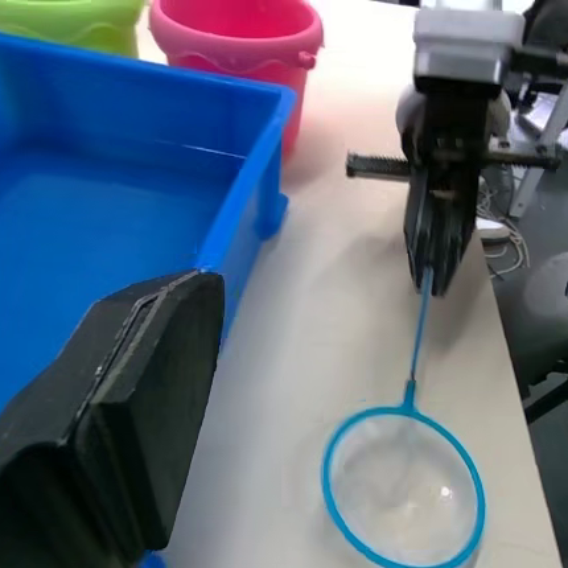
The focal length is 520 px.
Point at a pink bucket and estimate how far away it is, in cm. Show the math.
Pixel: (238, 52)
Endpoints: (156, 41), (305, 80)
Span in pixels = √((305 - 156)² + (80 - 41)²) = 154 px
Physical span ≈ 9.3 cm
Depth = focal length × physical span / span in pixels = 520 × 9.3 / 154 = 31.4 cm
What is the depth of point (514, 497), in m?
0.22
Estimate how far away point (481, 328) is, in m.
0.28
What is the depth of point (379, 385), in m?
0.25
